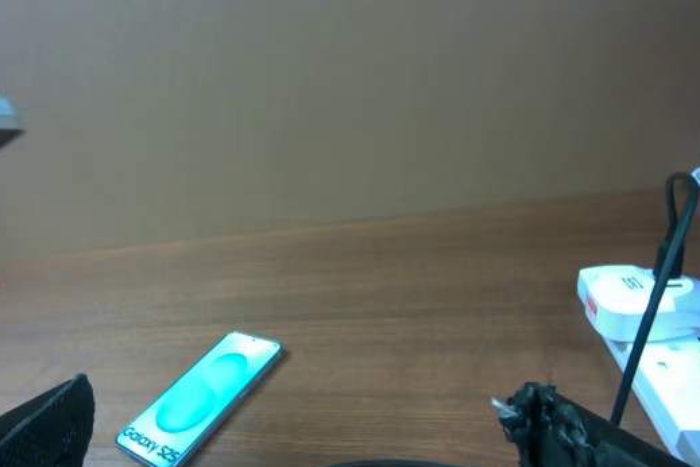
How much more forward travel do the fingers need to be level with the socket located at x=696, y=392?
4.9 inches
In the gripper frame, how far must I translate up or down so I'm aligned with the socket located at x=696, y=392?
4.5 inches down
